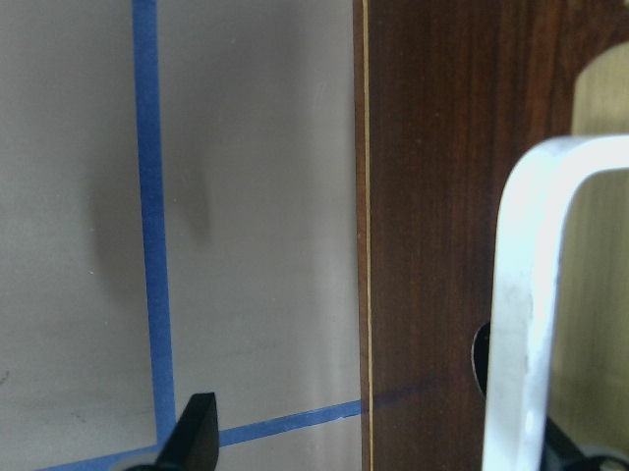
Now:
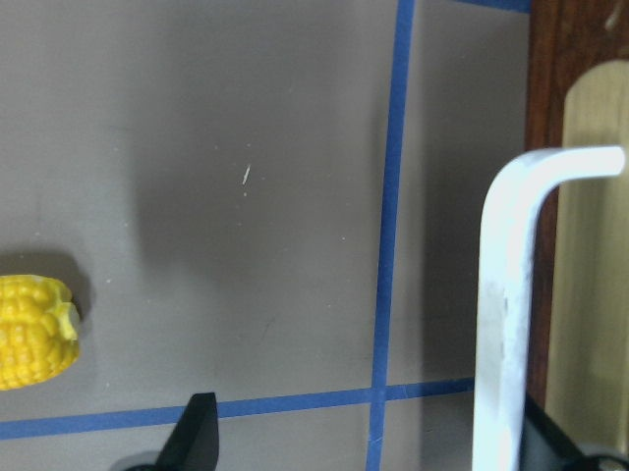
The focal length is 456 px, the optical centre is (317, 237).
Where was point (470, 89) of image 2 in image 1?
[246, 82]
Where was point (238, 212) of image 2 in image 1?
out of view
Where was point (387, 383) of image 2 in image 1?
hidden
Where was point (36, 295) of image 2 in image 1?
out of view
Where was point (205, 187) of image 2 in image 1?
out of view
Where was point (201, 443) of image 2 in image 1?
on the gripper
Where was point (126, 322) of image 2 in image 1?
out of view
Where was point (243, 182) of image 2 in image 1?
out of view
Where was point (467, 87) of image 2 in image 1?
[242, 79]
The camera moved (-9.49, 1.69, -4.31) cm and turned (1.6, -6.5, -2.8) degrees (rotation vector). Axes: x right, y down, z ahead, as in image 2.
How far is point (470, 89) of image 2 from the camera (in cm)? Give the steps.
In image 1: (246, 82)
Lens distortion: small
Without the rotation = (246, 82) rotated by (-1.6, 6.5, 2.8) degrees = (306, 96)
Parallax in x = 306 − 470 = -164 px
Pixels from centre = 306 − 317 = -11 px
Depth = (focal length × move right − pixels from centre × move ahead) / parallax = (456 × (-9.49) − (-11) × (-4.31)) / (-164) = (-4327.44 − 47.41) / (-164) = -4374.85 / (-164) = 26.7 cm
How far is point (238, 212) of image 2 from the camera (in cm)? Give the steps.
In image 1: out of view, so can't triangulate
Depth by eye ≈ 24.2 cm
